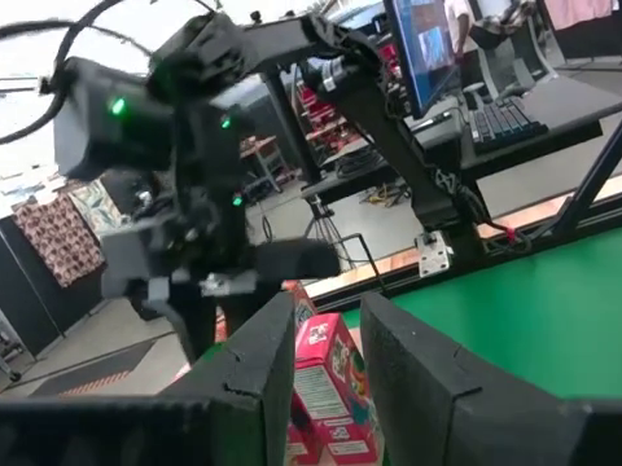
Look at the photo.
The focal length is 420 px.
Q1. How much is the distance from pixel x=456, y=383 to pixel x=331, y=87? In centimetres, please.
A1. Straight line: 51.0 cm.

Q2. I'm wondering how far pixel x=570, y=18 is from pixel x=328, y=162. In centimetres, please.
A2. approx 520.4 cm

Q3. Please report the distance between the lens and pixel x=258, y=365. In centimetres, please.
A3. Its depth is about 6.7 cm.

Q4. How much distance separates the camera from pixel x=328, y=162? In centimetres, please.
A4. Its depth is about 127.1 cm.

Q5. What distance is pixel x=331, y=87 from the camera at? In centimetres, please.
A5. 52.9 cm from the camera.

